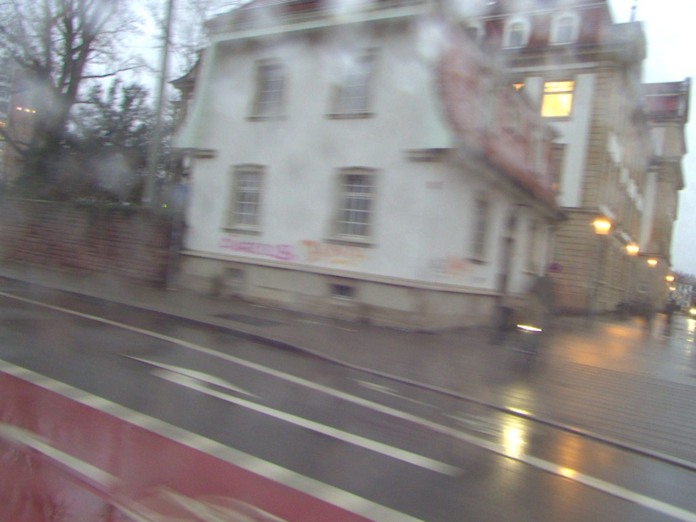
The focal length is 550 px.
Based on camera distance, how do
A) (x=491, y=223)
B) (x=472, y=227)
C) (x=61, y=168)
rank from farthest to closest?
(x=61, y=168) → (x=491, y=223) → (x=472, y=227)

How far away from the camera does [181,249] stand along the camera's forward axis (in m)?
17.9

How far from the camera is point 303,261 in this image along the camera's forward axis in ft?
50.4

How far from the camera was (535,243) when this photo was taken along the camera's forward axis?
68.5 ft

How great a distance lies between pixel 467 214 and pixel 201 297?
814 cm

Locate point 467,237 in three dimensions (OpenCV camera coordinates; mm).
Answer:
(3321, -610, 15031)

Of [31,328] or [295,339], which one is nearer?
[31,328]

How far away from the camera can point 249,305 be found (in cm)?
1581

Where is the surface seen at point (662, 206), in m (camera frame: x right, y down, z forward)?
(30.53, -5.06, 51.67)

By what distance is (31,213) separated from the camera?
21465 mm

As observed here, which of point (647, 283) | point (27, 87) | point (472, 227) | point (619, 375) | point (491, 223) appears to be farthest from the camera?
point (647, 283)

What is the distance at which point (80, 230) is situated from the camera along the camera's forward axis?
19.7 metres

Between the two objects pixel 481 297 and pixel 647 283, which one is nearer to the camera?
pixel 481 297

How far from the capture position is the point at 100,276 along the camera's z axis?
61.9 ft

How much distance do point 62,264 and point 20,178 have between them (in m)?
5.35

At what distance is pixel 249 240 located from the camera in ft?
54.2

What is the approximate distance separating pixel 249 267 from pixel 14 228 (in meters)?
11.5

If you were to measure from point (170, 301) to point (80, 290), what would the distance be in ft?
8.90

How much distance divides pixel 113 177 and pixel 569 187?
24280 millimetres

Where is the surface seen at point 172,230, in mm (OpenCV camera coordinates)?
(-5405, -908, 17477)

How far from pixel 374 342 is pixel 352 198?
491cm

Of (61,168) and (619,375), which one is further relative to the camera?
(61,168)

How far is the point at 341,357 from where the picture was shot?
952 cm
